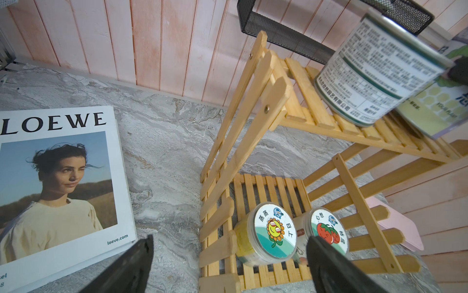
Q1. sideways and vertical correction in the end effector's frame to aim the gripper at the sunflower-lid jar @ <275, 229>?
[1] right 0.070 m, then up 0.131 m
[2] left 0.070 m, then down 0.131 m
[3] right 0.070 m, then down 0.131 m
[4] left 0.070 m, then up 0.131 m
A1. [3] right 0.070 m, then down 0.131 m

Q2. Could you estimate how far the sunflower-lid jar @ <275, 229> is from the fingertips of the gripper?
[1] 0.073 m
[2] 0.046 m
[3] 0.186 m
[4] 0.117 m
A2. [3] 0.186 m

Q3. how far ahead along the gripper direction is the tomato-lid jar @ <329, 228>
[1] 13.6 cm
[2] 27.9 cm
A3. [1] 13.6 cm

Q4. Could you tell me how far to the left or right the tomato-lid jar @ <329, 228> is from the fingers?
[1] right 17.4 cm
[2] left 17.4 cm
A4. [1] right 17.4 cm

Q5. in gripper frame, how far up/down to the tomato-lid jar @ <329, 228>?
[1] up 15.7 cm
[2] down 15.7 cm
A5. [2] down 15.7 cm

